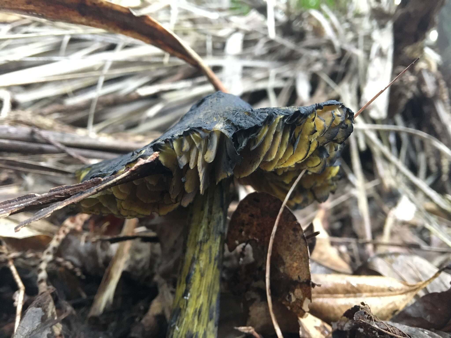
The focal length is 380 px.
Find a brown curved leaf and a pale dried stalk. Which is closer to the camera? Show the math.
Brown curved leaf: pixel (283, 249), depth ≈ 8.7 cm
Pale dried stalk: pixel (361, 192), depth ≈ 14.2 cm
Comparison: 8.7 < 14.2
Closer to the camera: brown curved leaf
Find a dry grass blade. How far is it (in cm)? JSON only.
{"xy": [20, 290], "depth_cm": 8.1}
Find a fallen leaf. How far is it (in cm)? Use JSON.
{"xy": [359, 292], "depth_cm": 9.2}
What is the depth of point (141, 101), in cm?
18.4
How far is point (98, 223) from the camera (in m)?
0.128
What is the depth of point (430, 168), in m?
0.164
